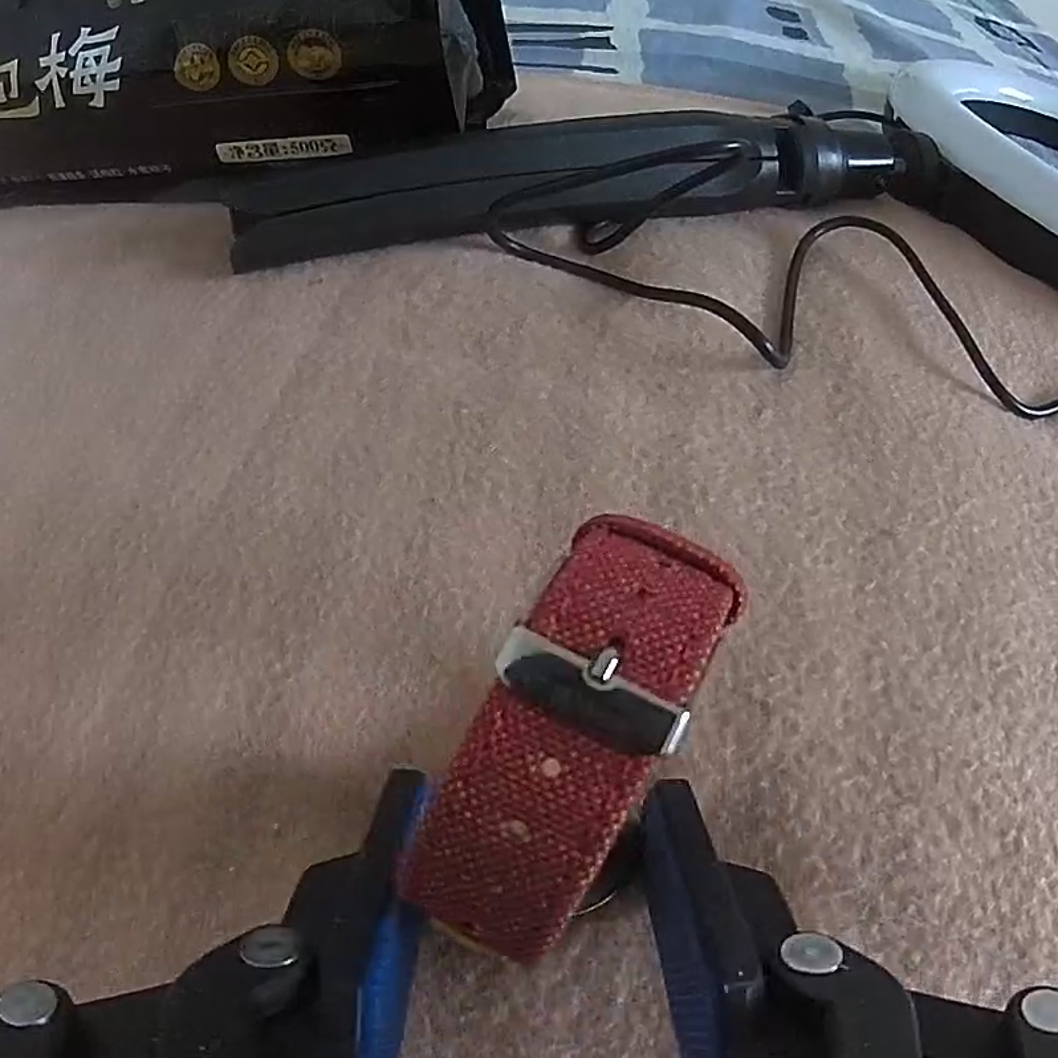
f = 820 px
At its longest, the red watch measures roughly 5.4 centimetres.
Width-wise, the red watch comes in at 2.0 centimetres.
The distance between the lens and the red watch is 9.2 centimetres.
